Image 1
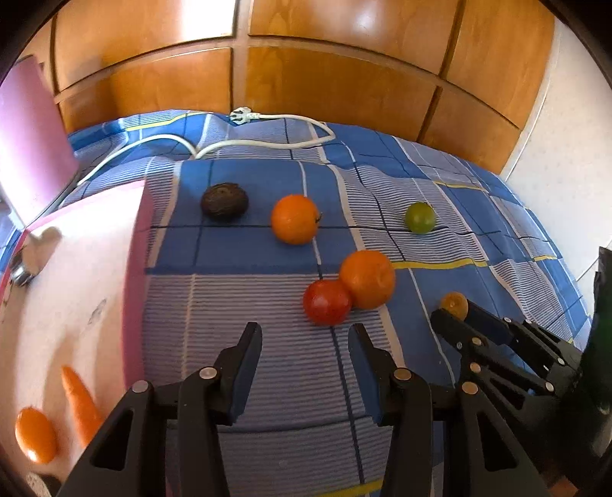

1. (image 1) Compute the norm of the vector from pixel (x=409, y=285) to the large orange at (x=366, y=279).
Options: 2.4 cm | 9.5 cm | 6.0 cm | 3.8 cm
6.0 cm
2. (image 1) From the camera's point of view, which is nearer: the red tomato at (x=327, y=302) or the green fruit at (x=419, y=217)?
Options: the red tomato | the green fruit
the red tomato
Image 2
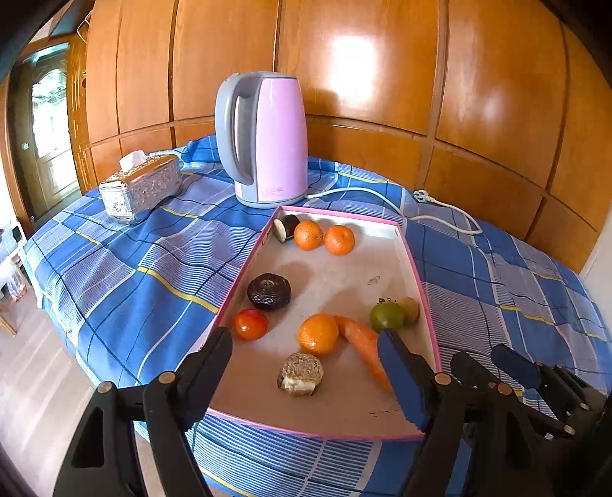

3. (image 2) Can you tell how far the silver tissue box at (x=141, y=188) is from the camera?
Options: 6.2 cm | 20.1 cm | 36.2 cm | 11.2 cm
36.2 cm
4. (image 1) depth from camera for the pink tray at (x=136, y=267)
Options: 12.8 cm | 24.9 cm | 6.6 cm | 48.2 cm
12.8 cm
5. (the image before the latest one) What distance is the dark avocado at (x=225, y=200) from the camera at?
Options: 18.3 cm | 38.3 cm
18.3 cm
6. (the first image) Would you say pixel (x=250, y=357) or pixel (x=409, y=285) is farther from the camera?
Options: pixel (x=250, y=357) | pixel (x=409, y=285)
pixel (x=409, y=285)
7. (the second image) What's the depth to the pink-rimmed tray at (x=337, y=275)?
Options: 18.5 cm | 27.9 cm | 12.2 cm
27.9 cm
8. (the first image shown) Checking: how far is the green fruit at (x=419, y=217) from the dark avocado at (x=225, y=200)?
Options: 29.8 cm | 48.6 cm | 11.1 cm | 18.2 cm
18.2 cm
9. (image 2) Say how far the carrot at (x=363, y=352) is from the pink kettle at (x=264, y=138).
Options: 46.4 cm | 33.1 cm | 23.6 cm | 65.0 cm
33.1 cm
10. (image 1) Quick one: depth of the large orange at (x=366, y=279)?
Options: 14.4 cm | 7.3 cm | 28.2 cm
14.4 cm
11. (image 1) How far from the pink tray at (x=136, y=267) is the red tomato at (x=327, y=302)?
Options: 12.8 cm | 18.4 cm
12.8 cm
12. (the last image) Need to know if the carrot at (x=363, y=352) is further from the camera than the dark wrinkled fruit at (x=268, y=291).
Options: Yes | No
No
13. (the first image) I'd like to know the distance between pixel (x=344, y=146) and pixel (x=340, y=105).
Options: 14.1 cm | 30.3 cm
14.1 cm
